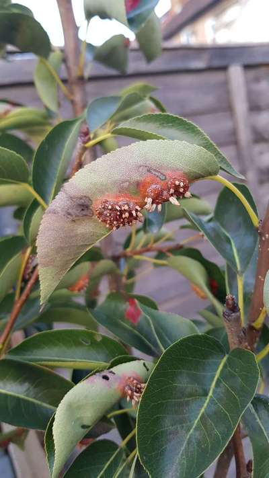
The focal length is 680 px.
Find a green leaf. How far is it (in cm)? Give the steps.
Pixel: (96, 185)
Edge pixels: (37, 241), (183, 142)
Size in pixels = √((183 - 37)² + (241 - 142)²) = 176 px
Real size ≈ 6.2 cm
Distance = focal length · real size / size in pixels = 680 · 6.2 / 176 = 24.0 cm
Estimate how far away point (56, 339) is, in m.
0.288
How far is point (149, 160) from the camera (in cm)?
23.6
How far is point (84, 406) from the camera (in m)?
0.251
